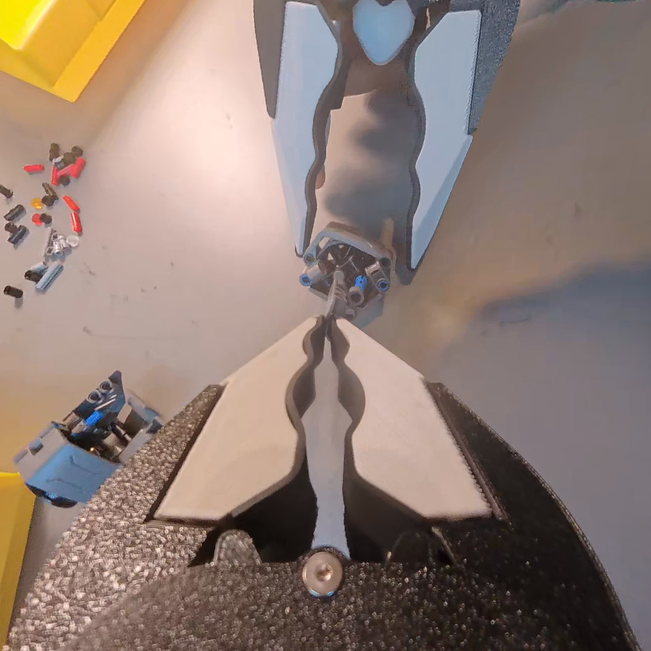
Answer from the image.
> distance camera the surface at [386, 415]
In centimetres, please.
about 8.5 centimetres
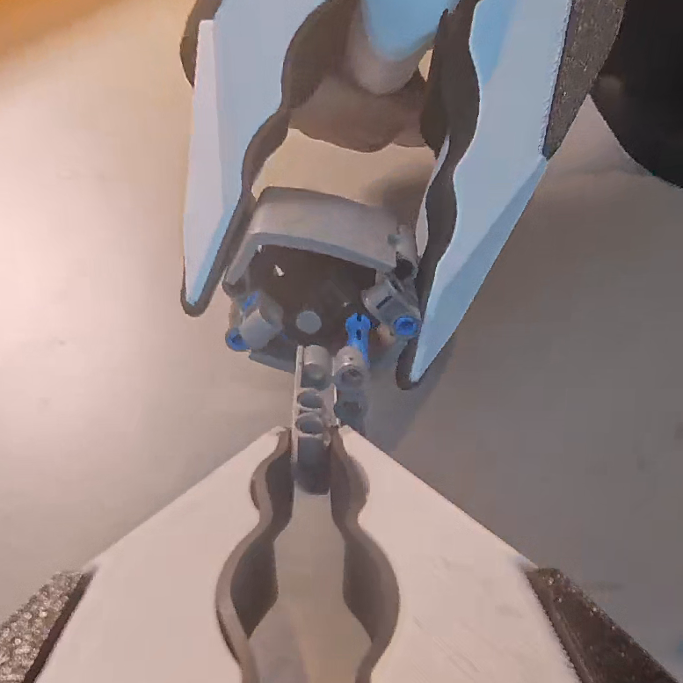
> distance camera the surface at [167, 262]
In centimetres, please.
about 27.5 centimetres
